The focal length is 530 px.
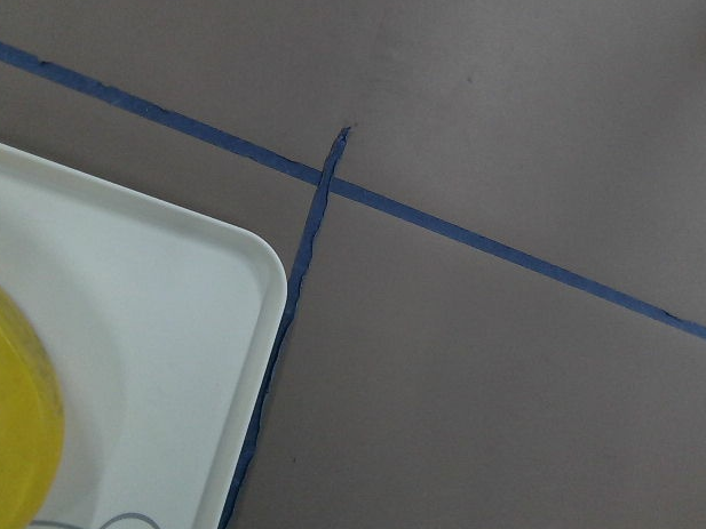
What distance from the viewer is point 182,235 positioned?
29.3 centimetres

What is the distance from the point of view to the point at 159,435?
0.278 meters

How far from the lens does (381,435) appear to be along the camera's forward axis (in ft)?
1.063

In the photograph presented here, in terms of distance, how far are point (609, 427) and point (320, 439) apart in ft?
0.716

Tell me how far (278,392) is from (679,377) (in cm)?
31.7

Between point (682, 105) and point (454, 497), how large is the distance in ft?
1.231

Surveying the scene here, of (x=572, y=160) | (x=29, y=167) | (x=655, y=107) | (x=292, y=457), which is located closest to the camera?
(x=29, y=167)

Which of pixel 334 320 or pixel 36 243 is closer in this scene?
pixel 36 243

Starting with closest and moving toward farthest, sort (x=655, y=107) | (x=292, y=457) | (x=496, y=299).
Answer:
(x=292, y=457)
(x=496, y=299)
(x=655, y=107)

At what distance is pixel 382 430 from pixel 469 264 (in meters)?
0.123

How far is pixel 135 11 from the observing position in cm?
30.2

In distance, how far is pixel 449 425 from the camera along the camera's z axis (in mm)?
341

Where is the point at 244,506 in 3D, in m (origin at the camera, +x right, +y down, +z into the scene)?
(-0.060, 0.133, 0.290)

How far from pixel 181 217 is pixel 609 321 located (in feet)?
1.021

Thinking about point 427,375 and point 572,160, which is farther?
point 572,160

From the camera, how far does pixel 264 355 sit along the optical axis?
0.297 metres

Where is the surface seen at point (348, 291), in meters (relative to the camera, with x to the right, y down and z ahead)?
(-0.003, 0.017, 0.327)

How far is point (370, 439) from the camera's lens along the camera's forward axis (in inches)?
12.63

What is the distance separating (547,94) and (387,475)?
297 millimetres

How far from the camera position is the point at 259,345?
0.979 feet

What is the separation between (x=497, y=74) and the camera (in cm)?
38.7

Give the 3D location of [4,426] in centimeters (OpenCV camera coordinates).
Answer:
(-15.3, 7.1, 23.1)

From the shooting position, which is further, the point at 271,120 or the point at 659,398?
the point at 659,398
